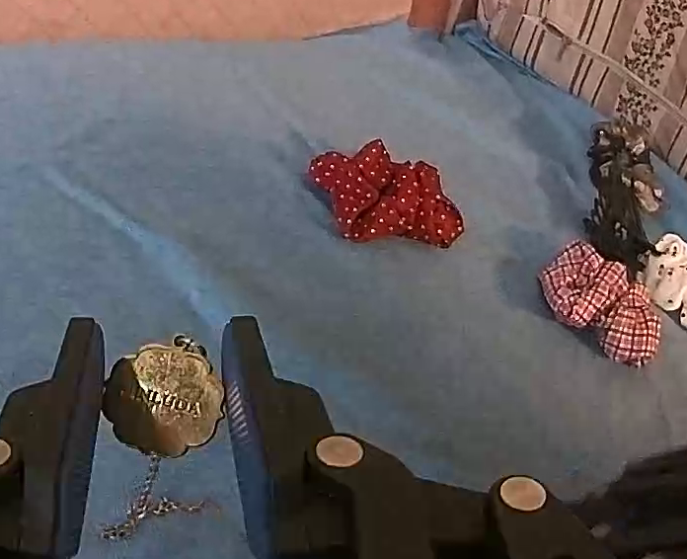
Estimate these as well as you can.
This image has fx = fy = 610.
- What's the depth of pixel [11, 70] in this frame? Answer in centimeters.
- 37 cm
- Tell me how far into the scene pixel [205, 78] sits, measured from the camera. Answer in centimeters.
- 46 cm
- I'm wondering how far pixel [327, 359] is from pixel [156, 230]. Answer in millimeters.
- 112 mm
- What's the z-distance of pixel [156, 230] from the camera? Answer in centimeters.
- 31 cm
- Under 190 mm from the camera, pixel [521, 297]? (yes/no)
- No
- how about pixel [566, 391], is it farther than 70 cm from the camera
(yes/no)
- No
